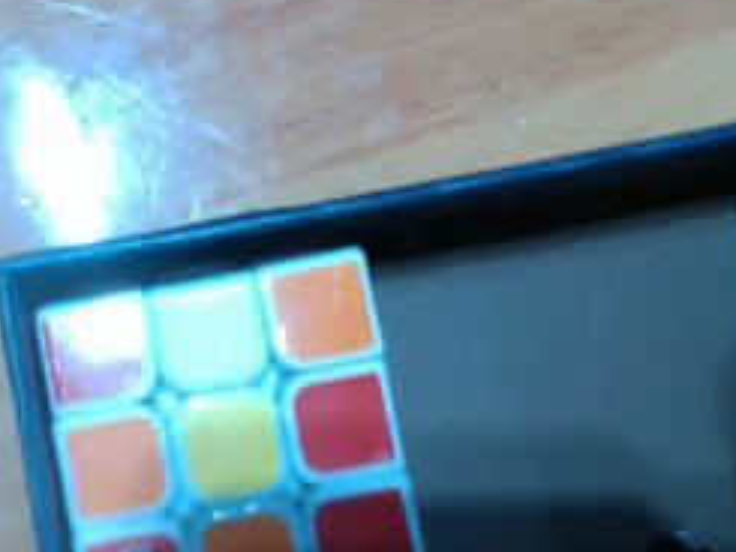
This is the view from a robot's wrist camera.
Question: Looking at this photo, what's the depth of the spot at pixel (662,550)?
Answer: approx. 28.7 centimeters

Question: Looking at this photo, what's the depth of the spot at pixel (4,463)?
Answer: approx. 27.2 centimeters

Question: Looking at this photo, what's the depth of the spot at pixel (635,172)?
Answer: approx. 23.8 centimeters

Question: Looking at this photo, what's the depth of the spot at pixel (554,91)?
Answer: approx. 29.6 centimeters

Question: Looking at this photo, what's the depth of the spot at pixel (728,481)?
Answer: approx. 29.4 centimeters

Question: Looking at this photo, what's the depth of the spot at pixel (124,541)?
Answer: approx. 21.4 centimeters

